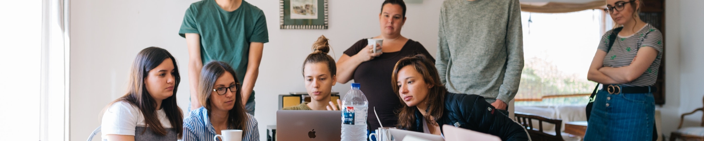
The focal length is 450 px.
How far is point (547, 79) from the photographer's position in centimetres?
528

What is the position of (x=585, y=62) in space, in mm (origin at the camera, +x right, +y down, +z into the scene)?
(2732, -96, 5297)

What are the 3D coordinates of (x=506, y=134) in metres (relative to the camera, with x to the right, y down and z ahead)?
(0.65, 0.27, 1.89)

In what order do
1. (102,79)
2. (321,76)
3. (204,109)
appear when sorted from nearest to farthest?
(204,109) → (321,76) → (102,79)

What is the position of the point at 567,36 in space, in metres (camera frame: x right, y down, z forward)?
(2.49, -0.40, 5.23)

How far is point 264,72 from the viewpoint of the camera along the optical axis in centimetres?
356

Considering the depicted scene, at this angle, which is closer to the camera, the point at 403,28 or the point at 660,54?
the point at 660,54

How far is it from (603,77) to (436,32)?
1390 millimetres

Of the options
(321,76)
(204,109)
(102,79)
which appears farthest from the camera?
(102,79)

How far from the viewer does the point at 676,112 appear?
5.10 meters

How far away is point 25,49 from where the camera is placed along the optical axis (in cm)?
256

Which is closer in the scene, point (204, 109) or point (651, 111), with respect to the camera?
point (204, 109)

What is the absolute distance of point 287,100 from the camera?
3291 mm

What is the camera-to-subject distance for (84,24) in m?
3.31

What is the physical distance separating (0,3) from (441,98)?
224 centimetres

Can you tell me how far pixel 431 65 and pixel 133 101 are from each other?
4.15 ft

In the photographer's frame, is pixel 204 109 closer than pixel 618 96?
Yes

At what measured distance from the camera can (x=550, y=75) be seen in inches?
208

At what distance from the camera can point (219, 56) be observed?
2671 mm

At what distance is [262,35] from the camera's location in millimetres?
2792

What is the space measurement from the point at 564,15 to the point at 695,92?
1.58 meters

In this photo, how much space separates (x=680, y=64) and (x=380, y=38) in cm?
412

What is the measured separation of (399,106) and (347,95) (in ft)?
1.65
